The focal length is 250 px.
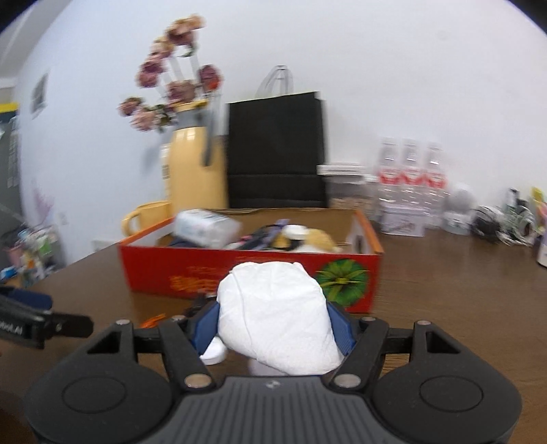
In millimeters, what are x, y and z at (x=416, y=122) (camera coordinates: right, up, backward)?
(379, 330, -540)

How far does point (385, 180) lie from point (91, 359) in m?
0.648

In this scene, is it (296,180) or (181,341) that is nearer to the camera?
(181,341)

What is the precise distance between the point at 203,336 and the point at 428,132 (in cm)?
70.8

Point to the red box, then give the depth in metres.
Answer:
[228, 257], 0.266 metres

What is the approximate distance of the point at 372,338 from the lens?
0.255 ft

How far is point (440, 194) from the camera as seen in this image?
1.754ft

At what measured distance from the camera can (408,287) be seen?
309mm

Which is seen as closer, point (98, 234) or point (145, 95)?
point (145, 95)

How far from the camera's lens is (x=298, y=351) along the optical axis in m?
0.116

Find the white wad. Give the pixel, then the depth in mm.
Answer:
(279,314), 129 mm

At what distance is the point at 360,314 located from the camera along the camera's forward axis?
0.261 metres

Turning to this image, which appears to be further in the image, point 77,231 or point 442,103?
point 77,231

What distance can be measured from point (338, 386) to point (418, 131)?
0.702 meters

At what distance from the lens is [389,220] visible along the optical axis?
1.721ft

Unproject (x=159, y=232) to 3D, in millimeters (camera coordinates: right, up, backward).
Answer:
(-190, 23, -391)

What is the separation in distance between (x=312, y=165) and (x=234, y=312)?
0.501 m

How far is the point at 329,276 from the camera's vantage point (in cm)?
25.2

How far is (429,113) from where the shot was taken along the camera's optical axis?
517 millimetres
